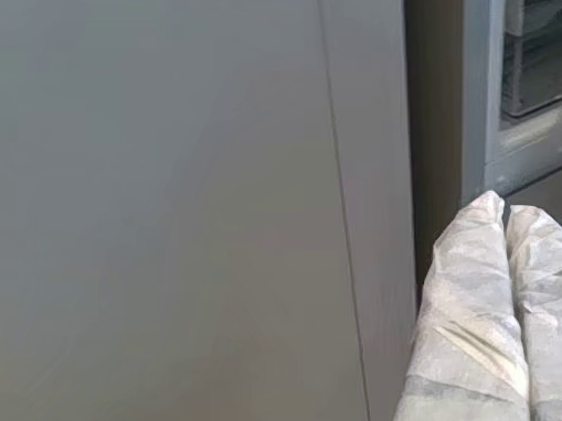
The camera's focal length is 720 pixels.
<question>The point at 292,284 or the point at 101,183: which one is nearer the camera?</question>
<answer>the point at 101,183</answer>
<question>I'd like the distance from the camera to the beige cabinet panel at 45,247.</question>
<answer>19.0 inches</answer>
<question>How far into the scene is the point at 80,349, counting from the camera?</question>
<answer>20.9 inches</answer>
